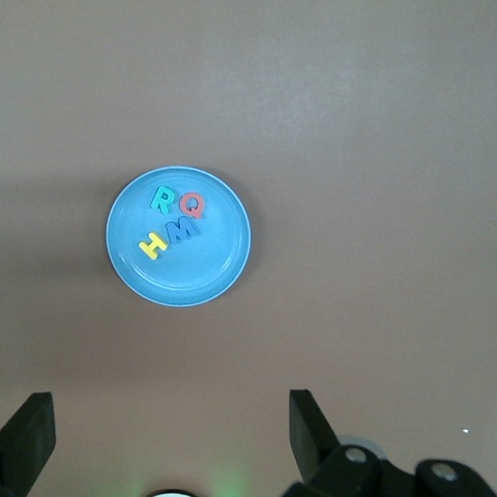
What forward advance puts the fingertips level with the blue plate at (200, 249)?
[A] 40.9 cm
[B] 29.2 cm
A
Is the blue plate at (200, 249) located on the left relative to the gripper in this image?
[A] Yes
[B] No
B
